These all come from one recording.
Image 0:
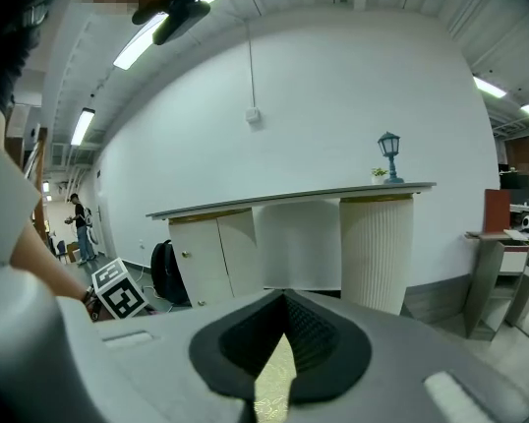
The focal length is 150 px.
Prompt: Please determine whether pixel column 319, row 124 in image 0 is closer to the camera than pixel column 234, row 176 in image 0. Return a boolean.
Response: true

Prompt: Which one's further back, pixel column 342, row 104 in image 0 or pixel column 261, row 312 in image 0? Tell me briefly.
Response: Pixel column 342, row 104 in image 0 lies farther out.

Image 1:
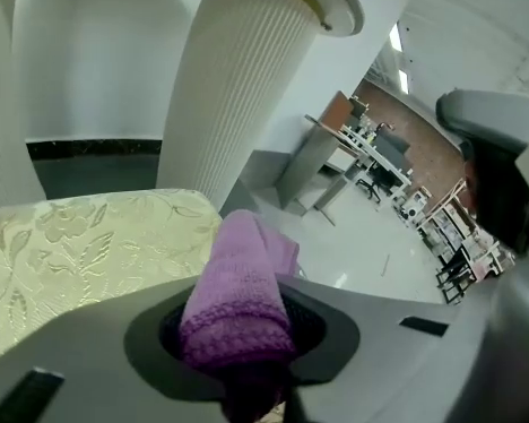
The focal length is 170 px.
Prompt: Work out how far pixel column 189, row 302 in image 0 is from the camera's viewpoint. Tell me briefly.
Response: Estimated at 1024 millimeters.

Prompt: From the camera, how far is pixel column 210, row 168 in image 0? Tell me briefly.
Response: Roughly 1082 millimeters from the viewpoint.

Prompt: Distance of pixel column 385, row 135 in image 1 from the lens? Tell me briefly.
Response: 2555 millimeters or so.

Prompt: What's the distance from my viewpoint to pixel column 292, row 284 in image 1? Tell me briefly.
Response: Approximately 96 millimeters.

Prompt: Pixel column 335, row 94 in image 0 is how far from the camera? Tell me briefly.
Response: That's 720 millimeters.

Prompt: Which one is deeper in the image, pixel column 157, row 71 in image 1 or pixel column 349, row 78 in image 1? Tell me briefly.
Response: Pixel column 349, row 78 in image 1 sits farther back.

